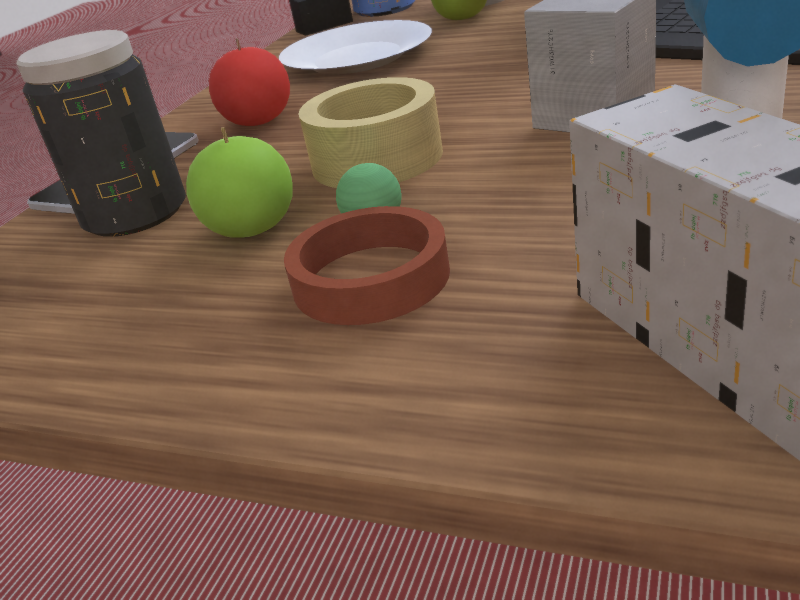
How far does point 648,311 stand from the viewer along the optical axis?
363 mm

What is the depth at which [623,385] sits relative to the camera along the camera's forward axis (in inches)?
14.03

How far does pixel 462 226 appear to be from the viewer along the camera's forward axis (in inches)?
19.98

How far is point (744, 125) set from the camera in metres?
0.331

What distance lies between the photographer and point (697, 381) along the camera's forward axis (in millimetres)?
347

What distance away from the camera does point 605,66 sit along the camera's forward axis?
560mm

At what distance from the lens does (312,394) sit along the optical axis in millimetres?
387

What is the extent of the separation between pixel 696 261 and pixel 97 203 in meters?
0.414

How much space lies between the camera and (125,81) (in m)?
0.533

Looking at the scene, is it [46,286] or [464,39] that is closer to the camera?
[46,286]

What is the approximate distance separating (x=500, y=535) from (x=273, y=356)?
15.8 cm

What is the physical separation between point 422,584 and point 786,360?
97.0cm

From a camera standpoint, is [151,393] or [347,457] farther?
[151,393]

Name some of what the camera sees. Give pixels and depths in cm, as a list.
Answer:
- jar (103, 132): 53.4 cm

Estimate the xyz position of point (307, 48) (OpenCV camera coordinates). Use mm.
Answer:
(-105, -286, 900)

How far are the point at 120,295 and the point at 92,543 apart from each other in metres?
0.999

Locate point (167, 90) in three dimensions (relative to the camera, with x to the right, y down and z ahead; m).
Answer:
(-1.074, -0.967, 3.659)

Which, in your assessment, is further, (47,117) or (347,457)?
(47,117)
